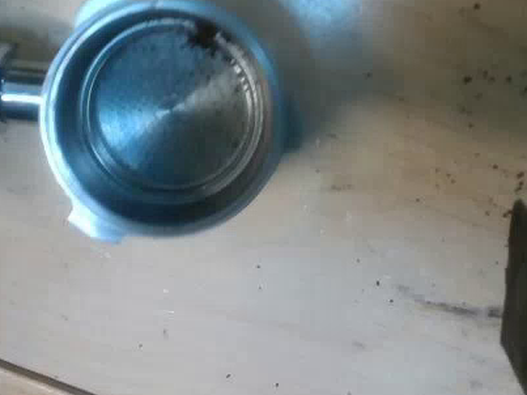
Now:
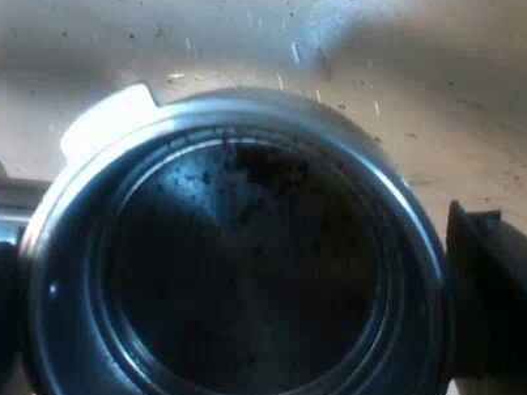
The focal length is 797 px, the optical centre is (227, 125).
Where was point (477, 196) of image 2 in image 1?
[408, 199]
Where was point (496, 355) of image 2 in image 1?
on the gripper
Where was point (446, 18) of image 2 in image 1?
[358, 3]
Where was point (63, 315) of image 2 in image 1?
on the gripper
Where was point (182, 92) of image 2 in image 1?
hidden
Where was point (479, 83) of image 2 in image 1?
[399, 72]
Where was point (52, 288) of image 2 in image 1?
on the gripper
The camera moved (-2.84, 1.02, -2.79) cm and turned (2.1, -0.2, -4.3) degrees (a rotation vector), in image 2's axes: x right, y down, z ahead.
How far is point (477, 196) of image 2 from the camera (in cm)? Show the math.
Match in image 1: (408, 199)
Lens distortion: small
Without the rotation = (408, 199) rotated by (-2.1, 0.2, 4.3) degrees = (405, 242)
Shift in x = 405 − 477 = -72 px
Pixels from centre = 405 − 227 = 178 px
Depth = (focal length × move right − pixels from centre × move ahead) ÷ shift = (797 × (-2.84) − 178 × (-2.79)) ÷ (-72) = (-2263.48 − (-496.62)) ÷ (-72) = -1766.86 ÷ (-72) = 24.5 cm
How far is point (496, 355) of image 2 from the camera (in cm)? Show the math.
Match in image 1: it moves with the camera, so can't triangulate
Depth by eye ≈ 9.9 cm
